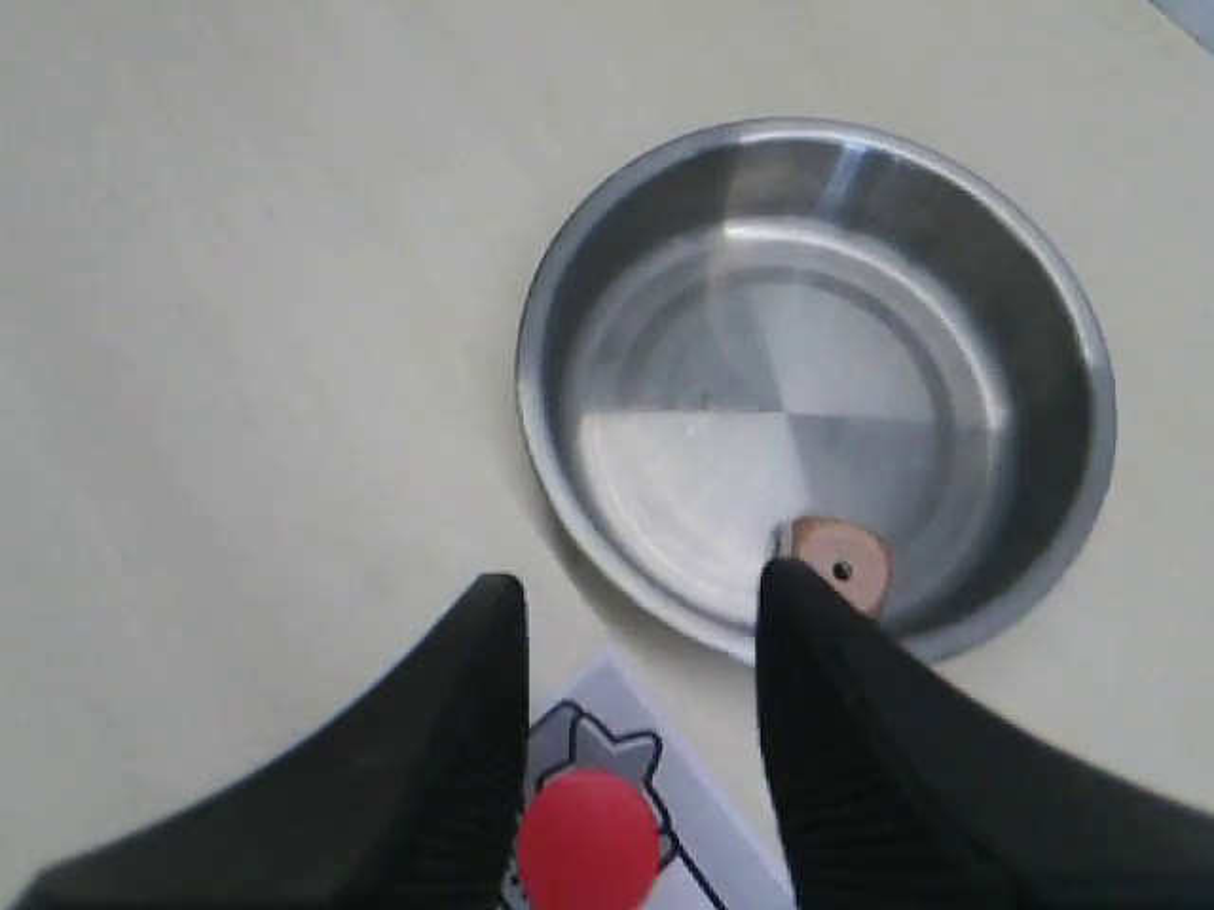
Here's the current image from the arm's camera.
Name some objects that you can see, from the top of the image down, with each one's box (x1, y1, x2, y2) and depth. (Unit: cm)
- metal bowl: [516, 119, 1115, 662], 32.5 cm
- small wooden bead: [778, 516, 892, 616], 26.8 cm
- white paper card: [501, 658, 795, 910], 27.9 cm
- red ball: [518, 770, 660, 910], 21.5 cm

